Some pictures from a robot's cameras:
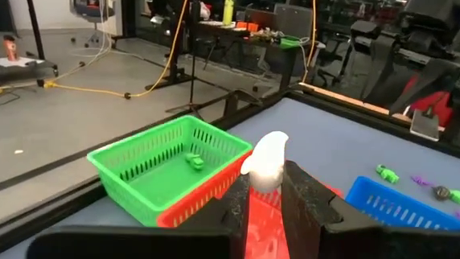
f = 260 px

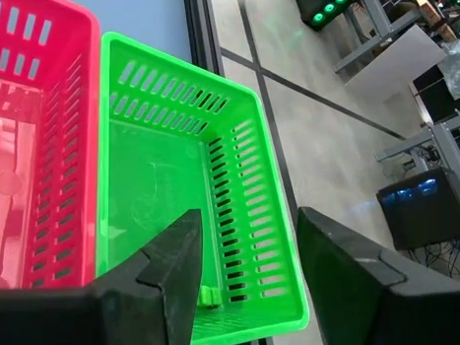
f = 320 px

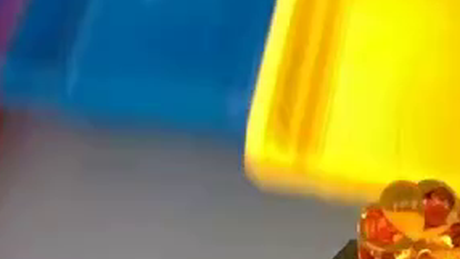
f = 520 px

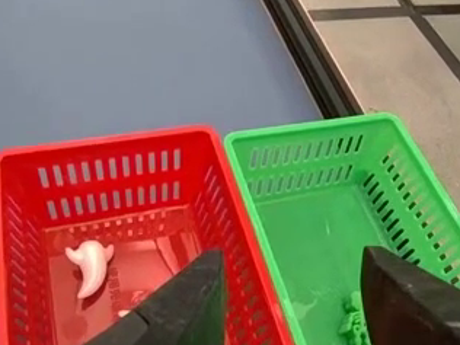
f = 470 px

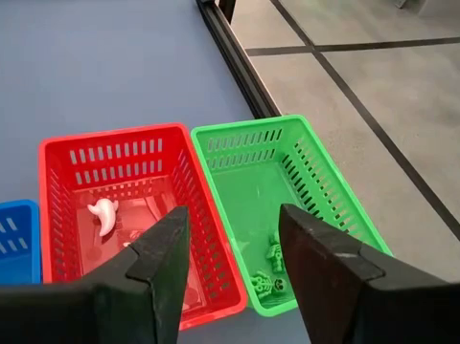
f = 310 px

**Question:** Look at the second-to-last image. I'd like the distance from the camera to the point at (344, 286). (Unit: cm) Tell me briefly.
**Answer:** Maybe 27.4cm.

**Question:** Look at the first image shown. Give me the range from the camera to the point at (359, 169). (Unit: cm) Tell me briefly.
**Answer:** Roughly 41.5cm from the viewpoint.

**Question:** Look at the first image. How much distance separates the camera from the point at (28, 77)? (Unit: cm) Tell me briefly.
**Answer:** 258.4cm, roughly.

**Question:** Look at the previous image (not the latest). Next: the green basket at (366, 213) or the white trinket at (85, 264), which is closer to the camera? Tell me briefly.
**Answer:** The white trinket.

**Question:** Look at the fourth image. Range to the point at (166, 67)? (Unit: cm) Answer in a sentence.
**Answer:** The depth is 37.3cm.

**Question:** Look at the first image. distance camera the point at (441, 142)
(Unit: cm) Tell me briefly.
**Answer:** 51.1cm or so.

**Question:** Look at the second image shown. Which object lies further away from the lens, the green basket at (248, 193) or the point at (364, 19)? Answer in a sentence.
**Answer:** The point at (364, 19) is farther.

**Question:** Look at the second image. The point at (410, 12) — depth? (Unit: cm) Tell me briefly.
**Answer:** Maybe 255.8cm.

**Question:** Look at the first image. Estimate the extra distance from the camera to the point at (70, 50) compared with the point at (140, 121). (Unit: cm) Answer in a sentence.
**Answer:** The point at (70, 50) is farther by 134.8cm.

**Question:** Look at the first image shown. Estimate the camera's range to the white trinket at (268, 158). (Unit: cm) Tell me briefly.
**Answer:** Close to 10.7cm.

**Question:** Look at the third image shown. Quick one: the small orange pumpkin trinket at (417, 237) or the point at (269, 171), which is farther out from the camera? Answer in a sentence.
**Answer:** I'd go with the point at (269, 171).

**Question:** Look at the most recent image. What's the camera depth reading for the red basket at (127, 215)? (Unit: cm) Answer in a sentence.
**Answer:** I'd say 26.0cm.

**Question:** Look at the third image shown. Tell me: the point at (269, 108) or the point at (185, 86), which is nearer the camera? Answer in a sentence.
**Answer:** The point at (269, 108) is the nearer one.

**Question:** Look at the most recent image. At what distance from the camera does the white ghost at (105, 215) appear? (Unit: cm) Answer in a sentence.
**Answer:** I'd say 24.3cm.

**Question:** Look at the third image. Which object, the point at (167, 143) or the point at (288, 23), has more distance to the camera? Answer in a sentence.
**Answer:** The point at (167, 143) is more distant.

